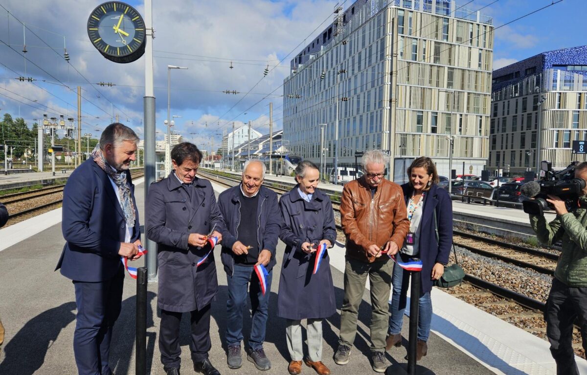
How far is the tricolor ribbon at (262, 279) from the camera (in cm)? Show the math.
Endpoints: (255, 264), (265, 295)
Actual size ≈ 28.7 cm
Size in the image = sqrt((265 - 255)^2 + (295 - 264)^2) = 33 px
Focal length ≈ 400 px
Distance = focal length * actual size / size in the image = 400 * 28.7 / 33 = 347.9 cm
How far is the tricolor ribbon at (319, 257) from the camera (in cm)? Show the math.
Endpoints: (324, 243), (314, 274)
Actual size ≈ 29.2 cm
Size in the image = sqrt((324 - 314)^2 + (274 - 243)^2) = 33 px
Distance = focal length * actual size / size in the image = 400 * 29.2 / 33 = 353.9 cm
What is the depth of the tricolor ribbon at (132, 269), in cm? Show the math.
Endpoints: (141, 245), (129, 275)
Actual size ≈ 24.0 cm
Size in the image = sqrt((141 - 129)^2 + (275 - 245)^2) = 32 px
Distance = focal length * actual size / size in the image = 400 * 24.0 / 32 = 300.0 cm
